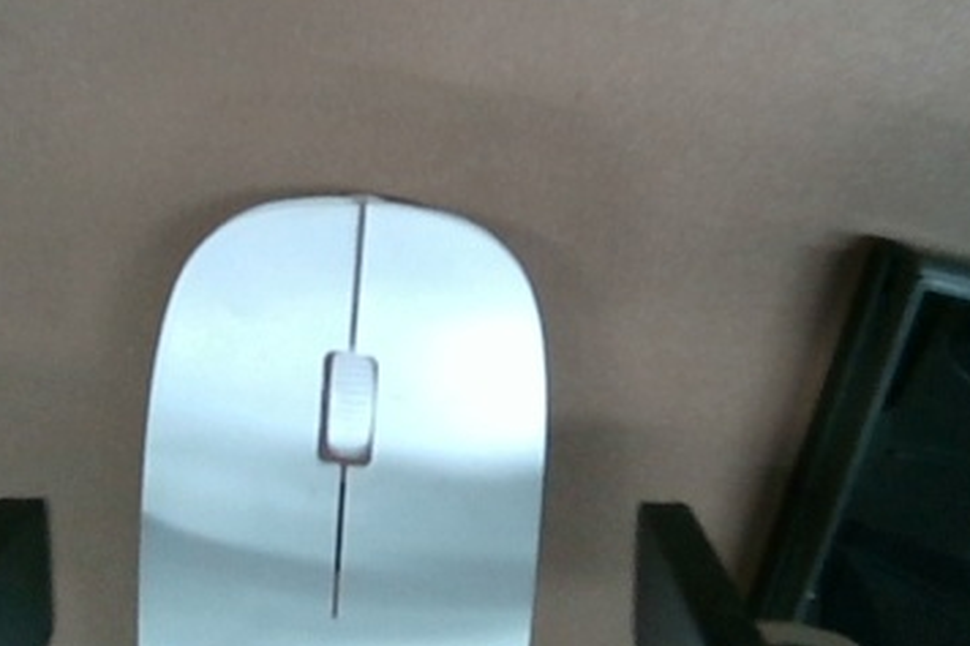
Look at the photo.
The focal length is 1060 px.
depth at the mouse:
14.2 centimetres
